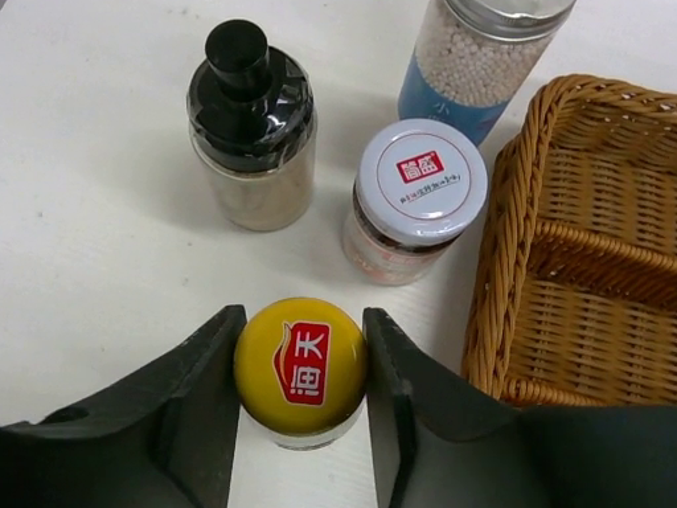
- the wicker tray at [622, 257] vs the black-capped tan jar at [253, 136] depth delta: 2.0 inches
- distance between the silver-lidded blue-label bottle at [496, 17] and the yellow-capped bottle at [300, 367]: 6.5 inches
- the yellow-capped bottle at [300, 367] camera distance: 4.7 inches
- the silver-lidded blue-label bottle at [496, 17] depth (from camera): 8.2 inches
- camera depth of the short red-white-lidded jar at [417, 196]: 9.5 inches
- the spot at pixel [64, 49] depth: 14.1 inches
- the spot at pixel [344, 438] camera depth: 11.6 inches
